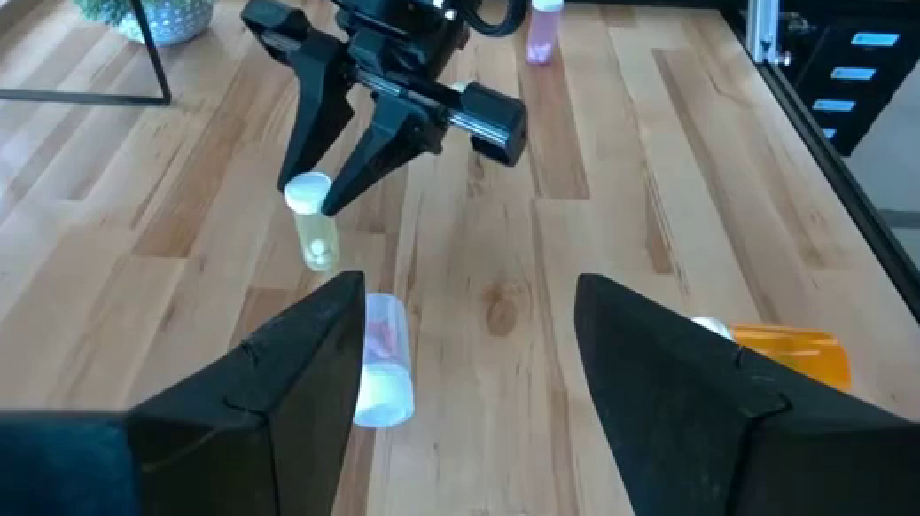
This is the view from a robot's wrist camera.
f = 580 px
The axial distance from the jaws to the pink bottle at pixel (545, 0) is 42.9 cm.
Measured along the approach axis, the fingertips are short of the yellow-green bottle at pixel (305, 190) by 20.4 cm.
Viewed through the wrist-mounted camera, the pink bottle at pixel (545, 0) is displaced vertically from the gripper's boresight by 5.0 cm up.
